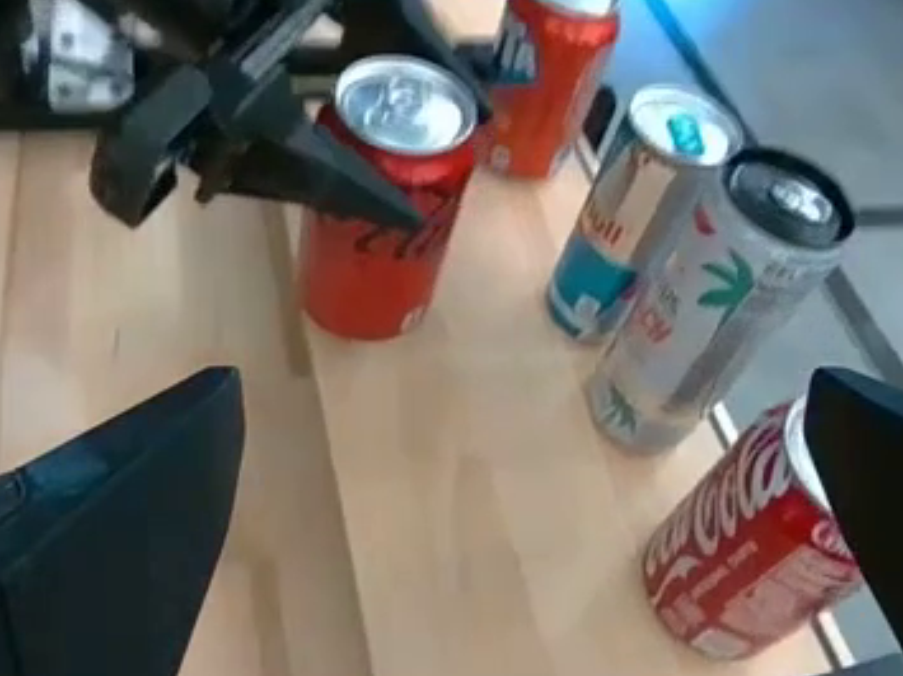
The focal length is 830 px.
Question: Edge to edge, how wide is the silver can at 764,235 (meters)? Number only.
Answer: 0.048

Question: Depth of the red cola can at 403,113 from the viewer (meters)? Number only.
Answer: 0.317

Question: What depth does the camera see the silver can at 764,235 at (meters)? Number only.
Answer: 0.296

